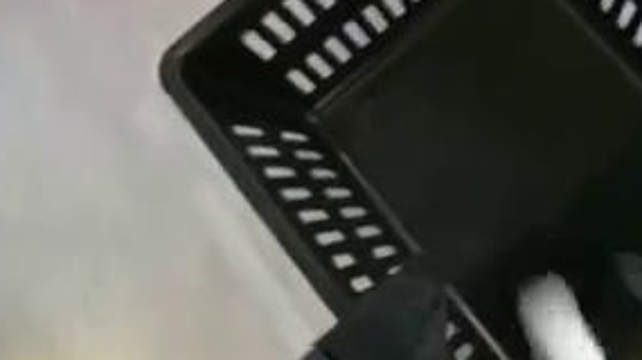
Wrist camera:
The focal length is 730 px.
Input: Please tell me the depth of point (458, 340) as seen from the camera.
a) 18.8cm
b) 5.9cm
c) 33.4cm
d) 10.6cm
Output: a)
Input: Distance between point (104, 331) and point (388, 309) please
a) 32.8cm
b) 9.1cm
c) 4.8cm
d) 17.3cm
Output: d)
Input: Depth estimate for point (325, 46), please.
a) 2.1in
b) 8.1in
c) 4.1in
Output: b)
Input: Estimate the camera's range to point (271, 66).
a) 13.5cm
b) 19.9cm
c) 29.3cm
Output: b)
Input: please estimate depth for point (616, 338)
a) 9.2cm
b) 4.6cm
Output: a)
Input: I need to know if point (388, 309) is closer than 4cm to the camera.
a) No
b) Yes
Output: a)
